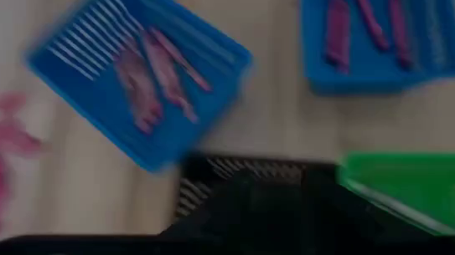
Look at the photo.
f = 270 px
**Question:** Determine the lateral and vertical displacement of the end effector required to align it with the green tray at (453, 192) in the gripper's frame. Answer in a sentence.
**Answer:** You point straight at the green tray at (453, 192) after moving 15.0 cm to the right and 6.2 cm down.

**Question:** Determine the lateral and vertical displacement of the end effector required to align it with the blue tray at (124, 4) in the gripper's frame. Answer in a sentence.
**Answer:** You point straight at the blue tray at (124, 4) after moving 13.1 cm to the left and 8.5 cm up.

**Question:** Robot self-check: advance 5 cm in gripper direction; still short of the green tray at (453, 192)? Reply YES or NO.
**Answer:** YES

**Question:** How far forward is the blue tray at (124, 4), measured from the fingertips along where the gripper points? Answer in a sentence.
**Answer:** The axial distance from the jaws to the blue tray at (124, 4) is 17.6 cm.

